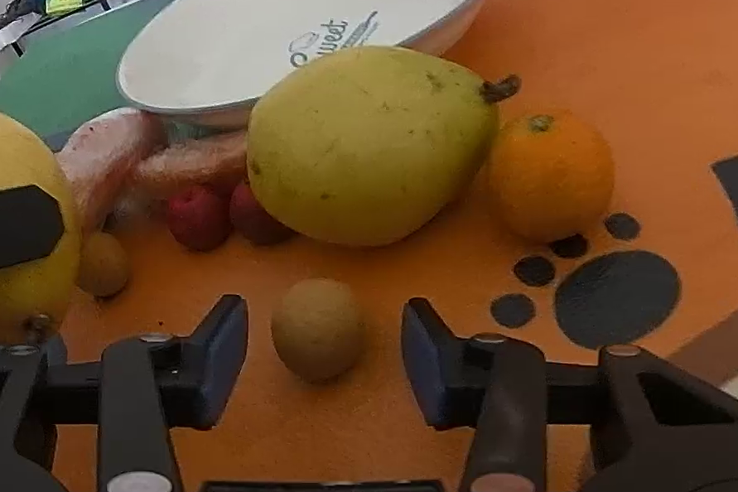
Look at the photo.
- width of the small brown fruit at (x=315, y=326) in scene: 1.0in
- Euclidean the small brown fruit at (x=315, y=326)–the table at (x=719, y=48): 7.7in
